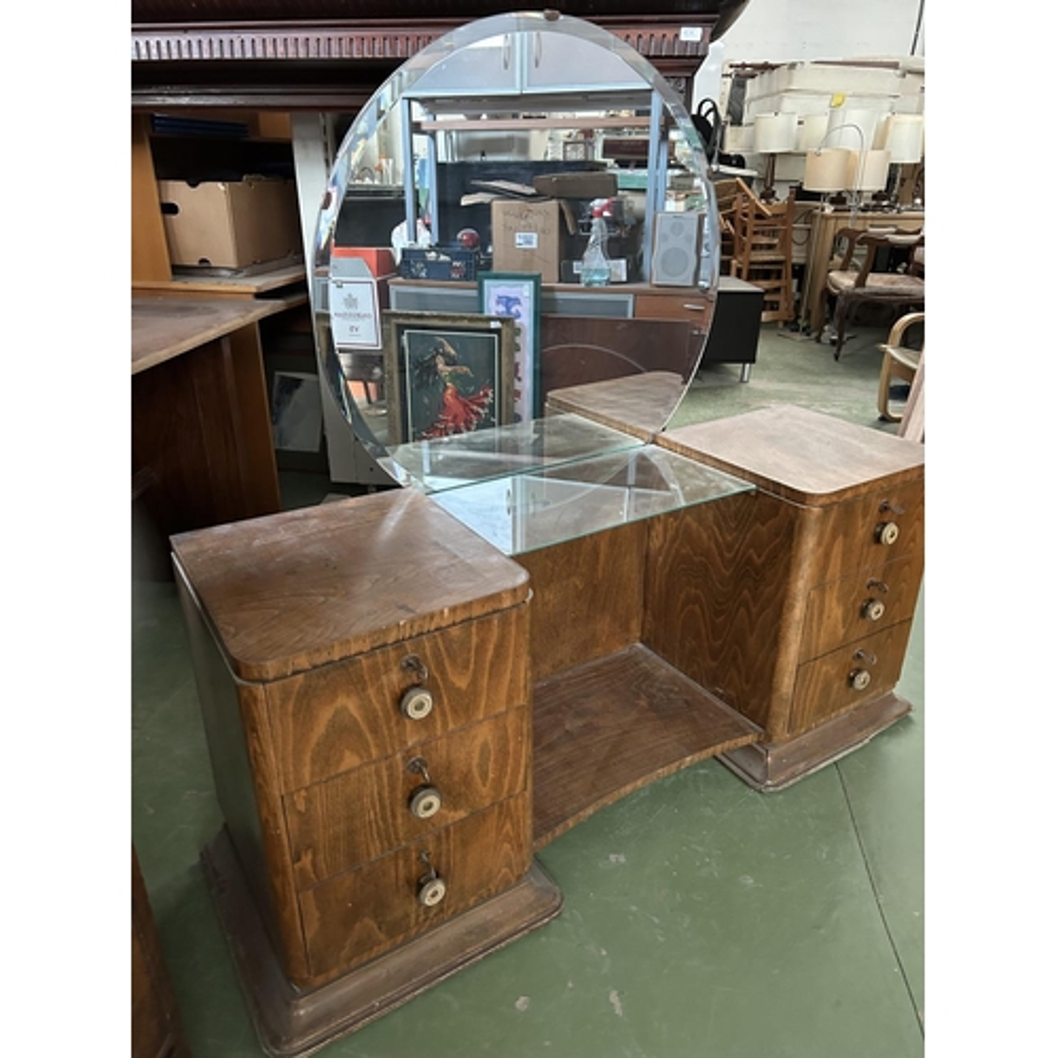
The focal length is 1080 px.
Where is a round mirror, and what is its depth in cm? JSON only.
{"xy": [517, 250], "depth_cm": 195.6}
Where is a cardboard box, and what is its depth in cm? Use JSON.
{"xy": [231, 221], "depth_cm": 293.7}
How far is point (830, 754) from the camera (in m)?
2.370
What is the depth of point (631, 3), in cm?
193.5
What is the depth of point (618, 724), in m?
2.313
